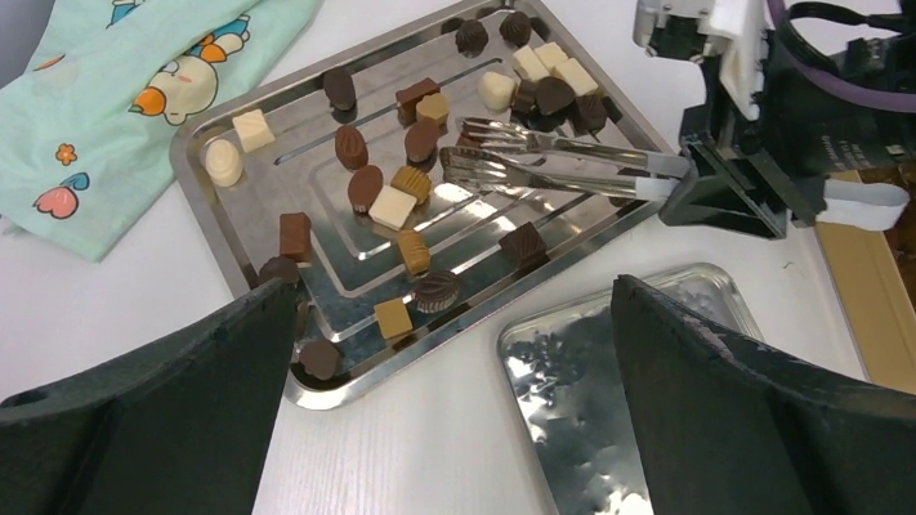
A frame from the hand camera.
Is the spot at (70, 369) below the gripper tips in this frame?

yes

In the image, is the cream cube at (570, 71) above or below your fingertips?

above

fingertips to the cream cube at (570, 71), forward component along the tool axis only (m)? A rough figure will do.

approximately 0.32m

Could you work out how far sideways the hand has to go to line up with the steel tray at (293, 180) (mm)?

left by 126mm

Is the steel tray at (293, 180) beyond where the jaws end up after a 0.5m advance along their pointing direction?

no

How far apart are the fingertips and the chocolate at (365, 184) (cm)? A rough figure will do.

approximately 28cm

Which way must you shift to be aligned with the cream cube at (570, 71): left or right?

right

